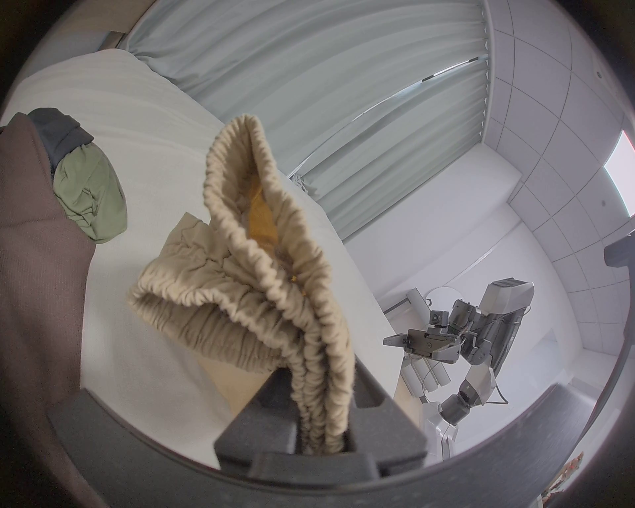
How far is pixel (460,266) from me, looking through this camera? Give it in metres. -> Pixel (460,266) lies at roughly 2.13m from the camera.
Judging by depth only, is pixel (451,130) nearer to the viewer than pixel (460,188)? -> Yes
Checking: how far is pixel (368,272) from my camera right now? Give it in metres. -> From the lens, pixel (368,272) is about 2.15m away.
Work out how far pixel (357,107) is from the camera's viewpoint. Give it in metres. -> In this image, the depth of pixel (357,107) is roughly 0.97m.
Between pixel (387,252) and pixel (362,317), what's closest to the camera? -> Of pixel (362,317) and pixel (387,252), the one nearer the lens is pixel (362,317).
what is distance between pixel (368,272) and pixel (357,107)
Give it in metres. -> The vector from pixel (368,272) to pixel (357,107) has a length of 1.78m.
